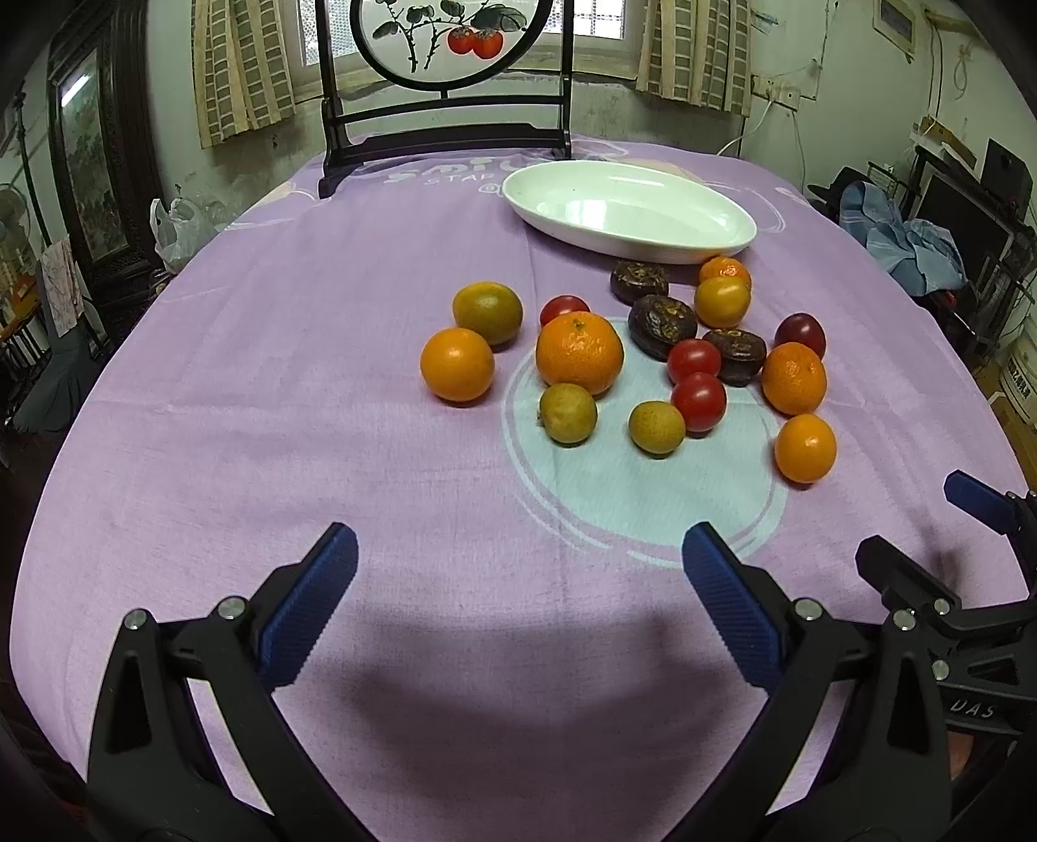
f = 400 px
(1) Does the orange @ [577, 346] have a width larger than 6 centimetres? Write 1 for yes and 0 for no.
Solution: 0
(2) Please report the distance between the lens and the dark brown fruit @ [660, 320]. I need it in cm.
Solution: 22.3
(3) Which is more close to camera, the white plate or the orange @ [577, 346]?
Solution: orange
